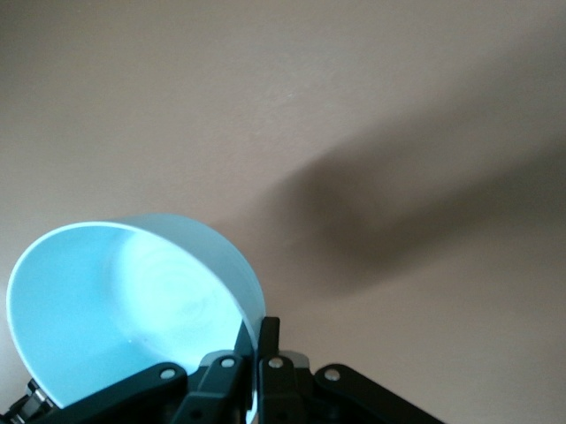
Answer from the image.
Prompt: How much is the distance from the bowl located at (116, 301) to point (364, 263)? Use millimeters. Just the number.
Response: 199

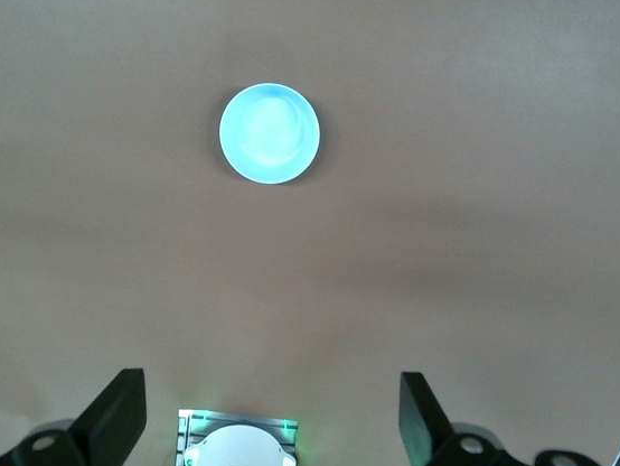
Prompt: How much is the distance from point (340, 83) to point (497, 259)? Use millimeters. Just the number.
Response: 338

